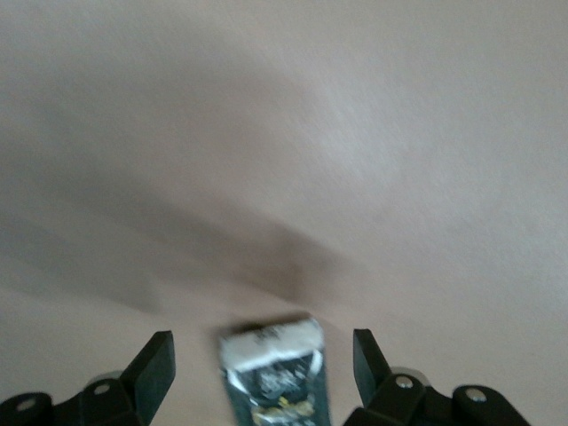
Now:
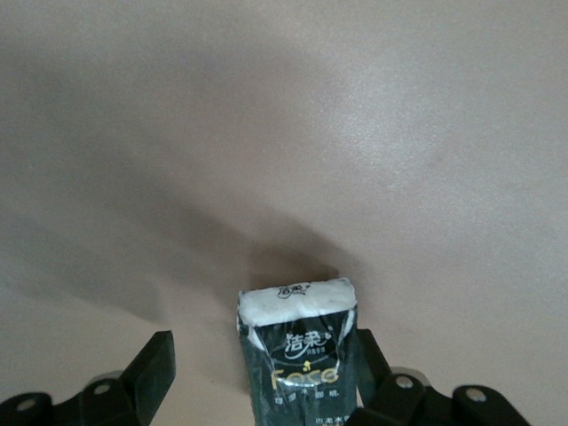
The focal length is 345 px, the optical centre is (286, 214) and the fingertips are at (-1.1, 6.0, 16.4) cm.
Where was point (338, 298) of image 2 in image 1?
[307, 340]
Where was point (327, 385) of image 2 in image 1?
[304, 418]
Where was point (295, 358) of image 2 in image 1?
[272, 396]
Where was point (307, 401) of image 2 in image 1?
out of view
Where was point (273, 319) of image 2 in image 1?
[251, 364]
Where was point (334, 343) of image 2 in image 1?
[305, 381]
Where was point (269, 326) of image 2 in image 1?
[247, 371]
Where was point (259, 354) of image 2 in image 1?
[240, 395]
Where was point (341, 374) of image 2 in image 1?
[316, 408]
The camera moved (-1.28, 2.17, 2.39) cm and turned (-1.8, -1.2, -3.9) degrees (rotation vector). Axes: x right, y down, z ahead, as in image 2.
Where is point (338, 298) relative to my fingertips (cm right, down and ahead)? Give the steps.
Same point in image 1: (307, 340)
Lens distortion: small
Without the rotation = (307, 340) rotated by (1.8, 1.2, 3.9) degrees = (306, 329)
Disparity in x = 306 - 338 = -32 px
Pixels from centre = 306 - 286 = 20 px
Depth = (focal length * move right - pixels from centre * move ahead) / disparity = (345 * (-1.28) - 20 * 2.39) / (-32) = (-441.6 - 47.8) / (-32) = -489.4 / (-32) = 15.3 cm
Right of the camera = (x - centre x) * depth / focal length = (338 - 286) * 15.3 / 345 = 2.3 cm
Down from the camera = (y - centre y) * depth / focal length = (298 - 214) * 15.3 / 345 = 3.7 cm
From the fingertips = (right, down, depth) - fingertips = (2.3, 3.7, 15.3) - (-1.1, 6.0, 16.4) = (3.4, -2.3, -1.1) cm
Is that point where the fingertips would close? no
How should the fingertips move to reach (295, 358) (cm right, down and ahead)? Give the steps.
Same point in image 1: (272, 396)
Lens distortion: small
Without the rotation = (272, 396) rotated by (1.8, 1.2, 3.9) degrees = (268, 381)
Disparity in x = 268 - 295 = -27 px
Pixels from centre = 268 - 286 = -18 px
Depth = (focal length * move right - pixels from centre * move ahead) / disparity = (345 * (-1.28) - (-18) * 2.39) / (-27) = (-441.6 - (-43.02)) / (-27) = -398.58 / (-27) = 14.8 cm
Right of the camera = (x - centre x) * depth / focal length = (295 - 286) * 14.8 / 345 = 0.4 cm
Down from the camera = (y - centre y) * depth / focal length = (358 - 214) * 14.8 / 345 = 6.2 cm
From the fingertips = (right, down, depth) - fingertips = (0.4, 6.2, 14.8) - (-1.1, 6.0, 16.4) = (1.5, 0.2, -1.6) cm
Is that point where the fingertips would close? yes
